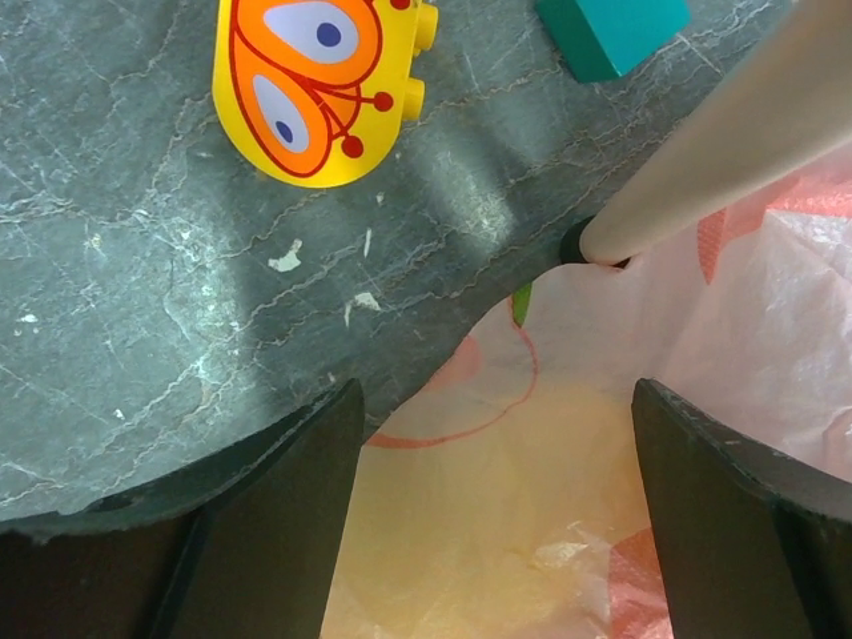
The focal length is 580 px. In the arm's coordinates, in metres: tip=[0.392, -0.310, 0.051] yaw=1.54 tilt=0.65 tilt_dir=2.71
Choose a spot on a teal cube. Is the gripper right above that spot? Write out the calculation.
Teal cube: at (606, 33)
Where the gripper would land: (475, 363)
Error right in the picture: about 0.031 m
Error up in the picture: about 0.087 m
Picture right, in the arm's axes = (cos(yaw), sin(yaw)) = (cos(1.54), sin(1.54)) = (0.031, 1.000)
Picture up, in the arm's axes = (-sin(yaw), cos(yaw)) = (-1.000, 0.031)
Move = error right * picture right + error up * picture up = 0.031 * (0.031, 1.000) + 0.087 * (-1.000, 0.031) = (-0.086, 0.034) m
Goal = tip + move = (0.392, -0.310) + (-0.086, 0.034) = (0.306, -0.276) m
Distance to move = sqrt((-0.086)^2 + 0.034^2) = 0.092 m
Lined up (within 0.02 m)? 0.092 >= 0.02, so no
